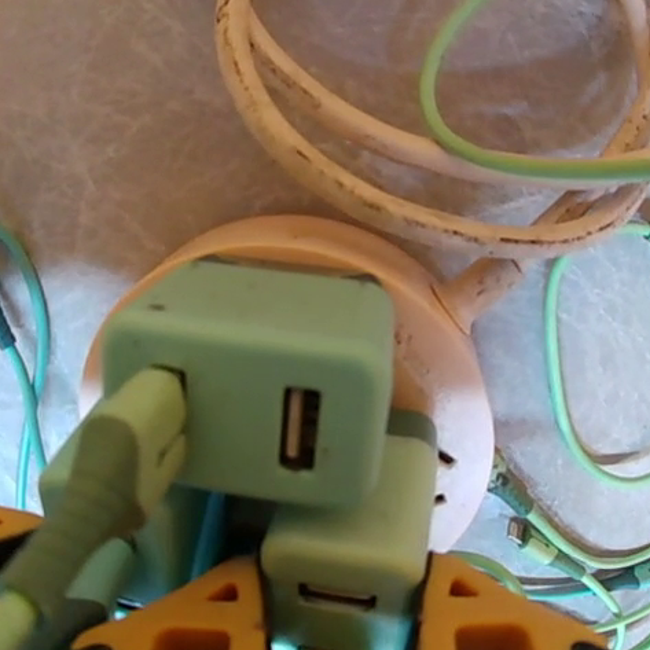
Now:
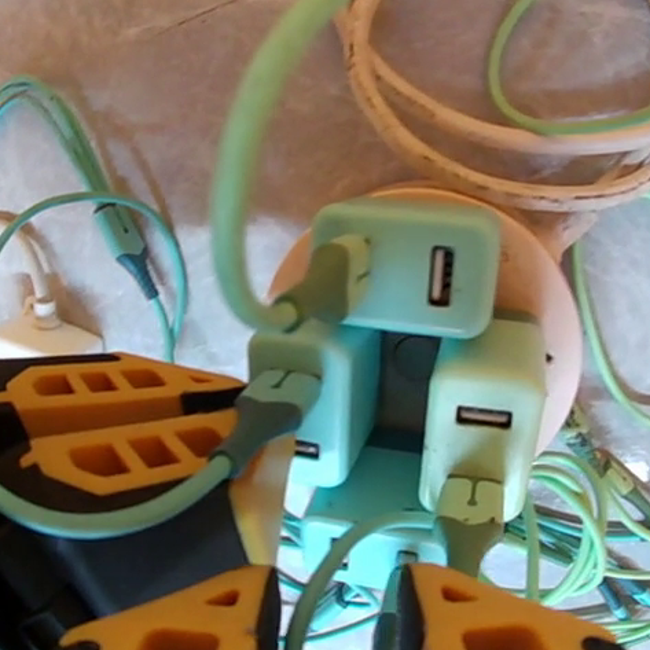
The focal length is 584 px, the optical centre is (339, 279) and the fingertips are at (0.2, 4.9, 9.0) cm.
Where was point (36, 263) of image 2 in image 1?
out of view
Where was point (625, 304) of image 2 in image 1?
[598, 355]
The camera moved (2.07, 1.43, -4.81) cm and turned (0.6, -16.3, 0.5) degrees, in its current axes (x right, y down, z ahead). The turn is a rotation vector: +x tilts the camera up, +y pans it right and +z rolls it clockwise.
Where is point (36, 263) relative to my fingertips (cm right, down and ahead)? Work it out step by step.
Match in image 1: out of view, so can't triangulate
Depth by eye ≈ 22.7 cm
Right of the camera ≈ -13.2 cm
Down from the camera ≈ -0.7 cm
Offset = (right, down, depth) − fingertips = (-13.2, -0.7, 22.7) − (0.2, 4.9, 9.0) = (-13.4, -5.6, 13.7) cm
Would closing now pinch that exact spot? no
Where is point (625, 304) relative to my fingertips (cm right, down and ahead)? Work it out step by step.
Match in image 1: (598, 355)
Lens distortion: small
Without the rotation = (598, 355) rotated by (-0.6, 16.3, -0.5) degrees = (834, 373)
Disparity in x = 834 − 625 = 209 px
Pixels from centre = 834 − 339 = 495 px
Depth = (focal length × move right − pixels from centre × move ahead) ÷ disparity = (584 × 2.07 − 495 × (-4.81)) ÷ 209 = (1208.88 − (-2380.95)) ÷ 209 = 3589.83 ÷ 209 = 17.2 cm
Right of the camera ≈ 9.3 cm
Down from the camera ≈ 0.8 cm
Offset = (right, down, depth) − fingertips = (9.3, 0.8, 17.2) − (0.2, 4.9, 9.0) = (9.1, -4.1, 8.2) cm
Would closing now pinch that exact spot? no
